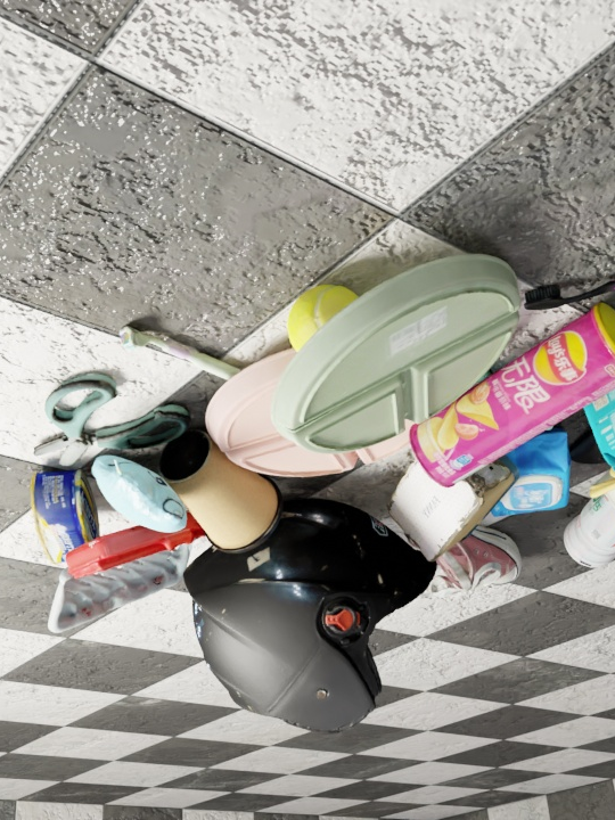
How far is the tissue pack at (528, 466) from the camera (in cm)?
111.6
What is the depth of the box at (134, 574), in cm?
113.4
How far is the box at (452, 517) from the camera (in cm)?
109.2
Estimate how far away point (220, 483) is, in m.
1.02
